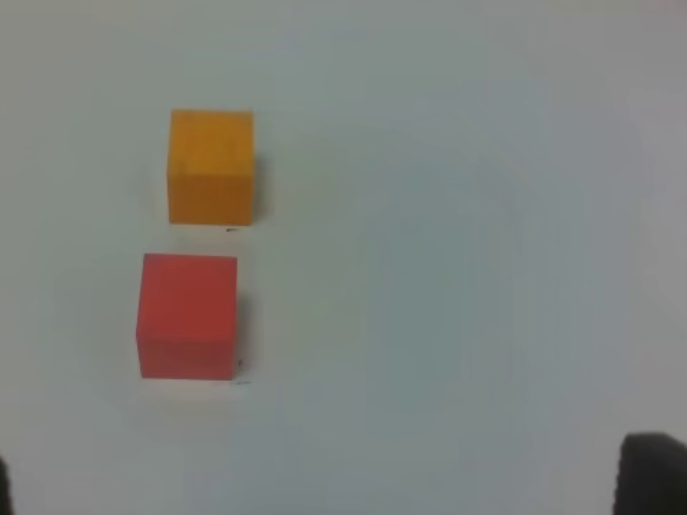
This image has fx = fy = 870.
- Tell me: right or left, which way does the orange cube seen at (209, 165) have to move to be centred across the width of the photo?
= right
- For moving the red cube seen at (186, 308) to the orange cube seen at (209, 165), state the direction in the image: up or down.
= up
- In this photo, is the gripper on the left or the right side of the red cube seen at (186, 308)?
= right
